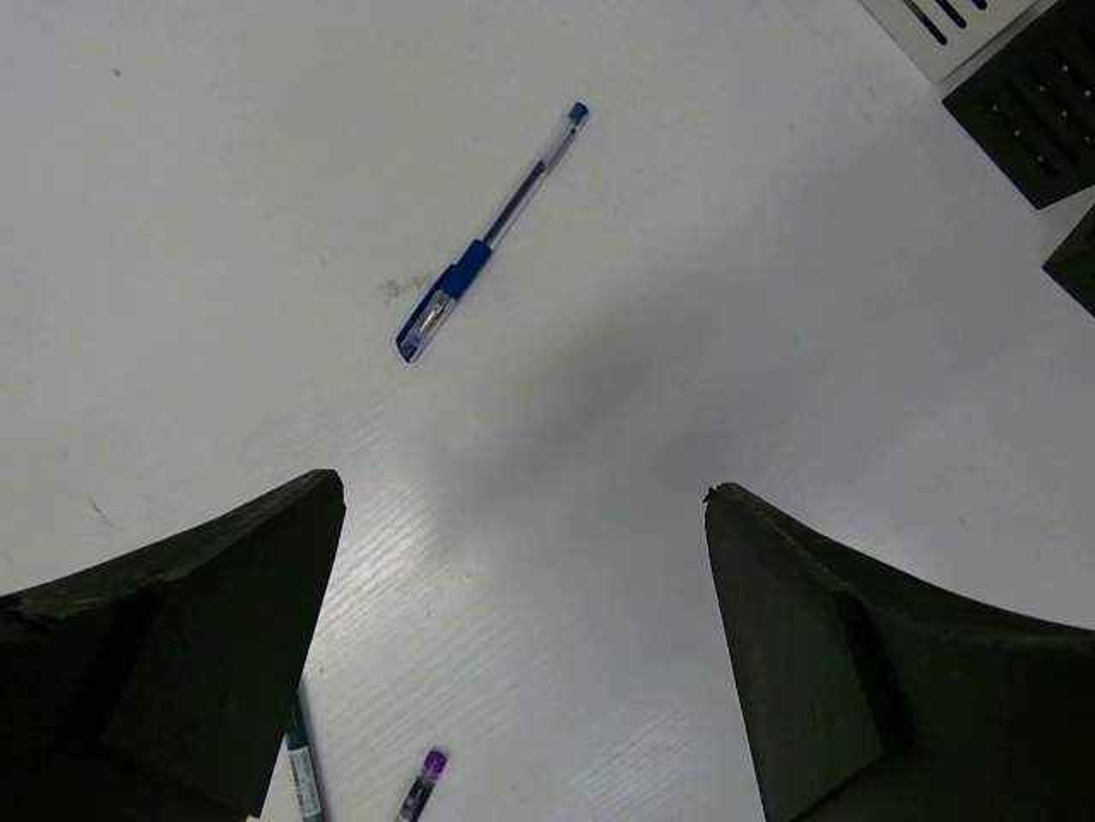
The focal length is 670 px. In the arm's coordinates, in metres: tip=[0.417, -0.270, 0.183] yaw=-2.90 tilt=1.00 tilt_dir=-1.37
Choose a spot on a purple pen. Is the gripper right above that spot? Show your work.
Purple pen: at (435, 762)
Spot straight below the gripper: (514, 494)
Offset right in the picture ≈ -0.034 m
Offset up in the picture ≈ -0.120 m
Picture right, in the arm's axes = (cos(yaw), sin(yaw)) = (cos(-2.90), sin(-2.90)) = (-0.971, -0.239)
Picture up, in the arm's axes = (-sin(yaw), cos(yaw)) = (0.239, -0.971)
Move = offset right * picture right + offset up * picture up = -0.034 * (-0.971, -0.239) + (-0.120) * (0.239, -0.971) = (0.004, 0.125) m
New position = tip + move = (0.417, -0.270) + (0.004, 0.125) = (0.421, -0.145) m
Length of the move = sqrt(0.004^2 + 0.125^2) = 0.125 m
Lined up (within 0.02 m)? 0.125 >= 0.02, so no
